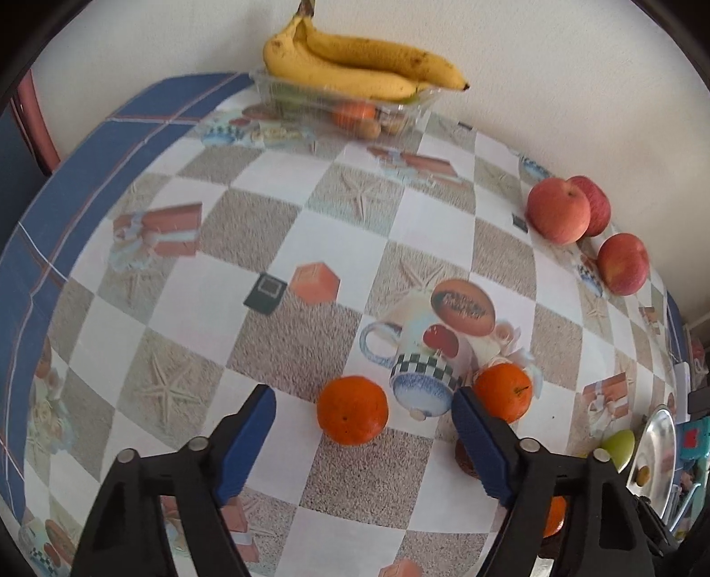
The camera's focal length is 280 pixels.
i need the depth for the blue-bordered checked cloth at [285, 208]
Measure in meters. 0.192
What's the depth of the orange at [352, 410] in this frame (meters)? 0.118
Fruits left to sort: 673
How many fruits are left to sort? There are 673 fruits left to sort.
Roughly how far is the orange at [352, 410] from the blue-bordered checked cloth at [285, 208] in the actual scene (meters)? 0.145
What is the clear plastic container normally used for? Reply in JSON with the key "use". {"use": "holding food such as fruit"}
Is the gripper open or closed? It is open.
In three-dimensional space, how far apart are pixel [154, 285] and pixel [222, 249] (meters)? 0.056
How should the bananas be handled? Grip them gently so they don't bruise.
